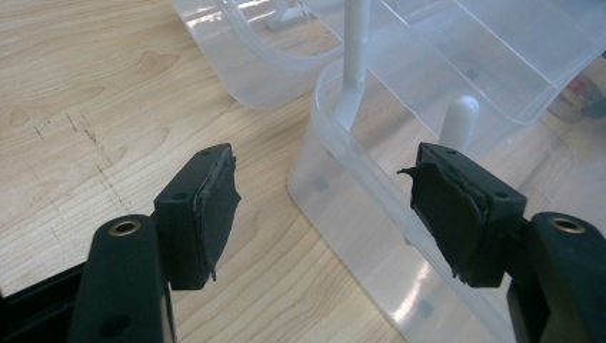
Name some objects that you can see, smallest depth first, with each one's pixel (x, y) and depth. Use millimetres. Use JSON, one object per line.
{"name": "white plastic rod", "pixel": [462, 116], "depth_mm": 111}
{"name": "white plastic rod", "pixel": [355, 76], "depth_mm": 143}
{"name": "clear plastic bin", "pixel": [349, 185], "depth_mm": 245}

